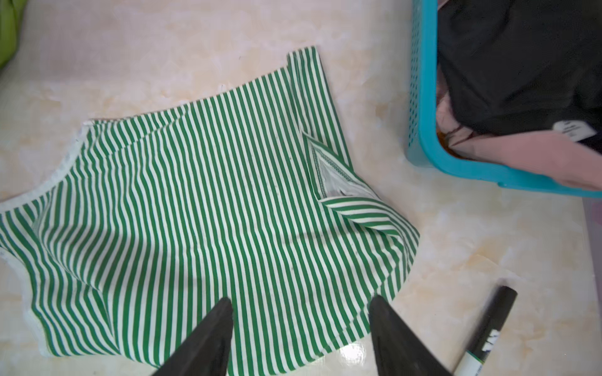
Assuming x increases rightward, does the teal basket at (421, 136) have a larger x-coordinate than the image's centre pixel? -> yes
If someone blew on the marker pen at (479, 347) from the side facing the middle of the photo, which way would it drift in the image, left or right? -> right
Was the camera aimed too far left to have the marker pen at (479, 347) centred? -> yes
